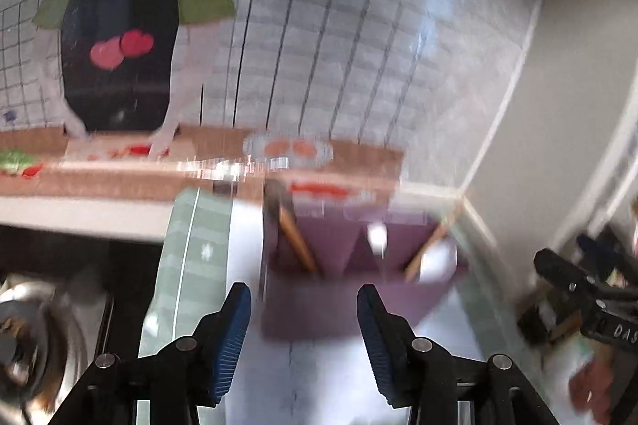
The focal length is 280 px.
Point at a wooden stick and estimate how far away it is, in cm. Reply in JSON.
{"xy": [432, 238], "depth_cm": 27.5}
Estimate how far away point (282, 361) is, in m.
0.244
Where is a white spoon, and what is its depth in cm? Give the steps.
Pixel: (377, 236)
Opposite edges: (377, 221), (377, 256)
Size in the image = 256 - 221 = 35 px
Real size ≈ 3.4 cm
Depth = focal length · real size / size in the image = 280 · 3.4 / 35 = 27.2 cm
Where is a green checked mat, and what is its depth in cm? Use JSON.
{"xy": [184, 272], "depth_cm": 27.9}
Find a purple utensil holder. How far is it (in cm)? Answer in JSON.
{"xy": [338, 309], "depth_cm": 22.4}
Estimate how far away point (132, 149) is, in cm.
32.1
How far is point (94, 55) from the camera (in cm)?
22.6
